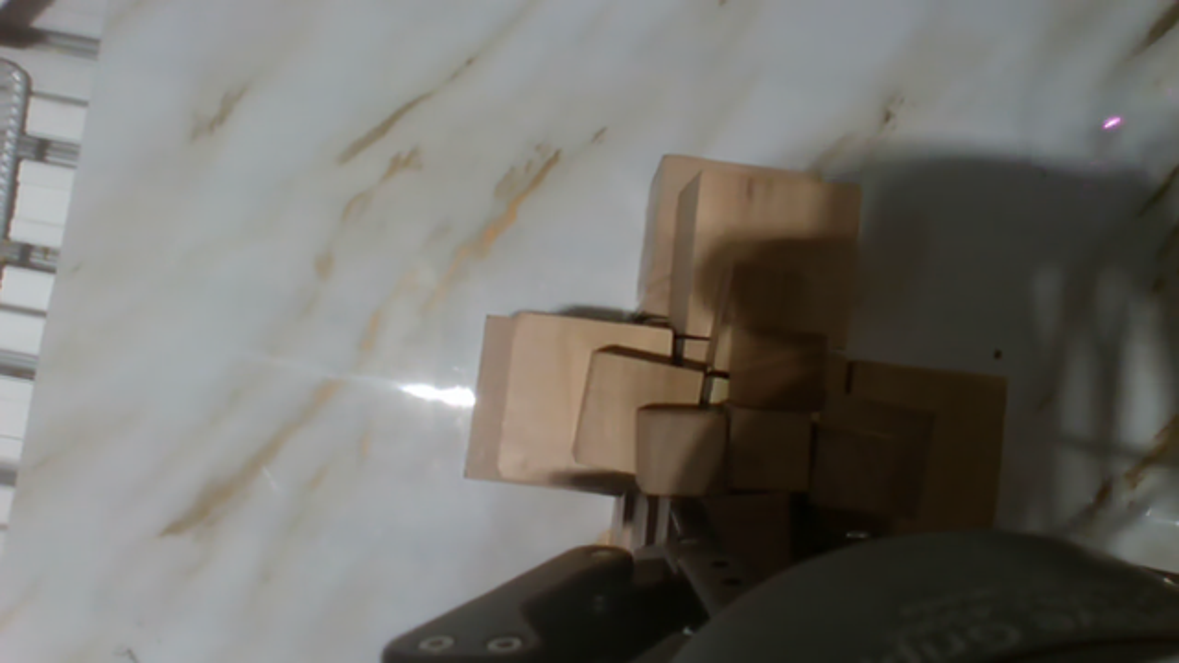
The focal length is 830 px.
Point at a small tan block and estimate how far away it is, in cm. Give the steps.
Position in the image: (682, 431)
Edge pixels: (680, 493), (683, 405)
Apparent size = √((683 - 680)² + (493 - 405)²) = 88 px
Physical size ≈ 2.1 cm
Depth = focal length · physical size / apparent size = 830 · 2.1 / 88 = 19.8 cm
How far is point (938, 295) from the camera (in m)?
0.362
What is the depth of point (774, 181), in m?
0.250
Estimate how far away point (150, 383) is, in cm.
34.9
